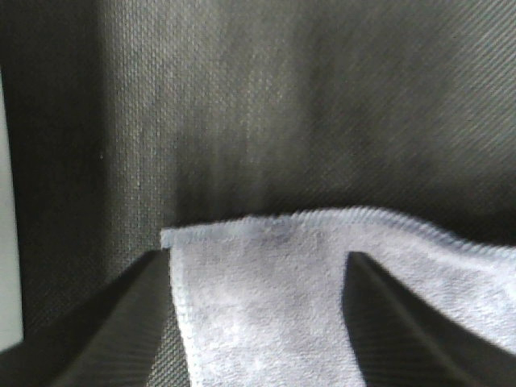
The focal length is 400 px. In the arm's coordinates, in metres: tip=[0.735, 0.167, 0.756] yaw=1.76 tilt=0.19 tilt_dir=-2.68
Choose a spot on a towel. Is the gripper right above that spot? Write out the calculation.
Towel: at (259, 281)
Spot straight below the gripper: (258, 248)
Gap right in the image ≈ 0.001 m
Gap up in the image ≈ -0.013 m
Image right, in the arm's axes = (cos(yaw), sin(yaw)) = (cos(1.76), sin(1.76)) = (-0.188, 0.982)
Image up, in the arm's axes = (-sin(yaw), cos(yaw)) = (-0.982, -0.188)
Move = gap right × image right + gap up × image up = 0.001 × (-0.188, 0.982) + (-0.013) × (-0.982, -0.188) = (0.013, 0.003) m
Goal = tip + move = (0.735, 0.167) + (0.013, 0.003) = (0.748, 0.170) m
Length of the move = √(0.013² + 0.003²) = 0.013 m
Lined up (within 0.02 m)? 0.013 < 0.02, so yes
